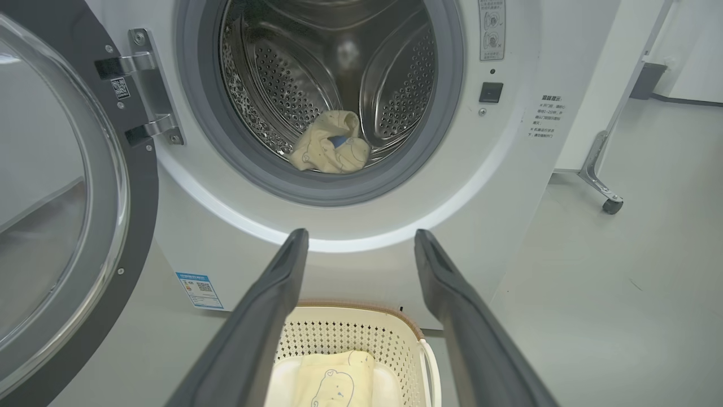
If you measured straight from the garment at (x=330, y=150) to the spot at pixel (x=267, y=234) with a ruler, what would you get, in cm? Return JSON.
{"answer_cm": 16.7}
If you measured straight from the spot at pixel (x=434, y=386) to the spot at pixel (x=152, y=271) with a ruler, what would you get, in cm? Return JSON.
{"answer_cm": 71.8}
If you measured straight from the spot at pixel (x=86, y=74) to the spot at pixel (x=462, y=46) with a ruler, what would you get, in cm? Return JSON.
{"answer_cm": 36.1}
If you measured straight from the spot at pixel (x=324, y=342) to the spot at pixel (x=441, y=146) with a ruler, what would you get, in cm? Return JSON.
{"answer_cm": 39.2}
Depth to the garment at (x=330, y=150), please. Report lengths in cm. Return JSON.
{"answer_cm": 43.9}
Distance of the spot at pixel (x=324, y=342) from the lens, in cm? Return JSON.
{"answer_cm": 49.1}
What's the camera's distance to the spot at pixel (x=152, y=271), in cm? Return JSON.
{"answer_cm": 69.3}
